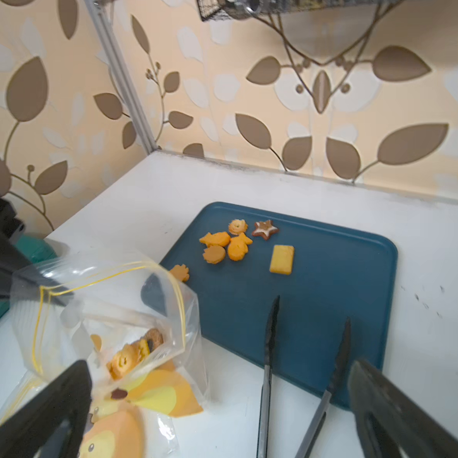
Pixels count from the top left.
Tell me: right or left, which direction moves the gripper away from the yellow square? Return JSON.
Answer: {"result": "left"}
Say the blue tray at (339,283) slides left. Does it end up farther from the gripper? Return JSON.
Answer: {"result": false}
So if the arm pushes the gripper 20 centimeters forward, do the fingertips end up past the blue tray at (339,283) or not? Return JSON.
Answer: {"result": false}
